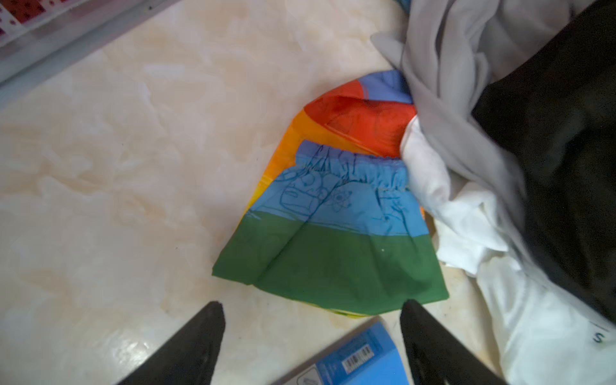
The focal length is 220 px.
Gripper pointing at the cloth at <333, 260> with under 1 cm of offset from its axis?
No.
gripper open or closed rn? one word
Open
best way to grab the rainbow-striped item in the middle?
Pinch a raised fold and lift it gently so it doesn't drag on the surface.
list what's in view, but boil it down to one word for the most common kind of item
Fabric
If the end effector travels 3 cm straight along where it's pointed, does it stop short of the cloth at <333, 260>?
Yes.
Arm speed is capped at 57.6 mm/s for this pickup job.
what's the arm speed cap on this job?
57.6 mm/s
